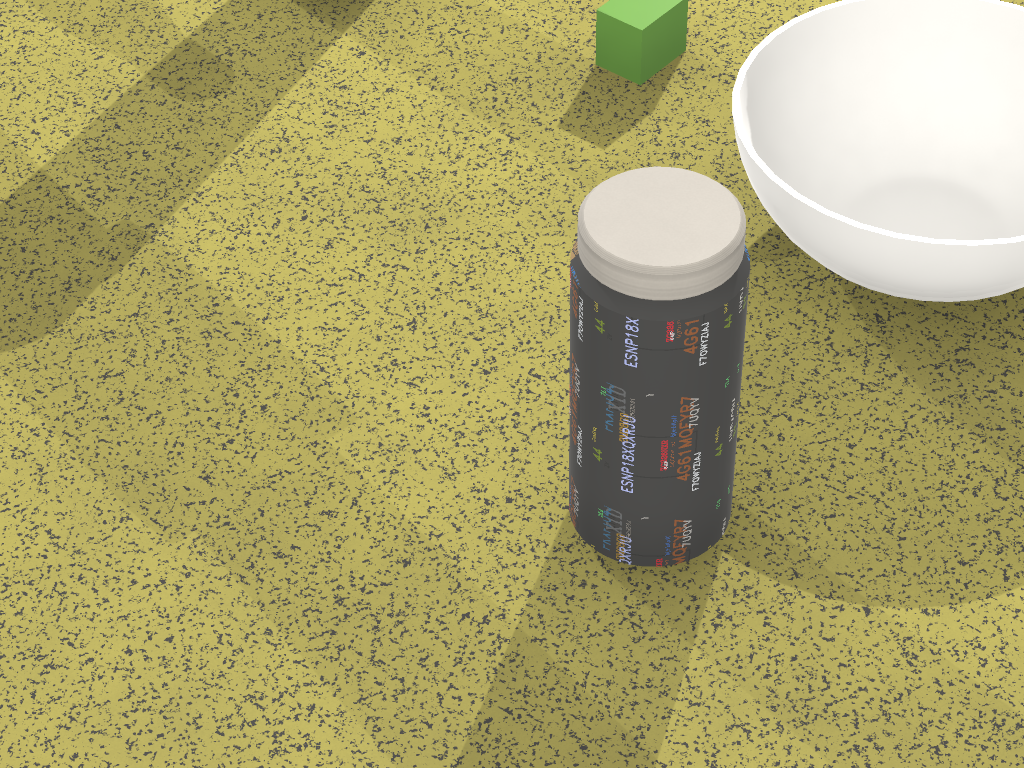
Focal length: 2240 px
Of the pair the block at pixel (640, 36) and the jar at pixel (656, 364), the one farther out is the block.
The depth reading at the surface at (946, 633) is 0.81 m.
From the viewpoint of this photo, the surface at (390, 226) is 0.98 m away.
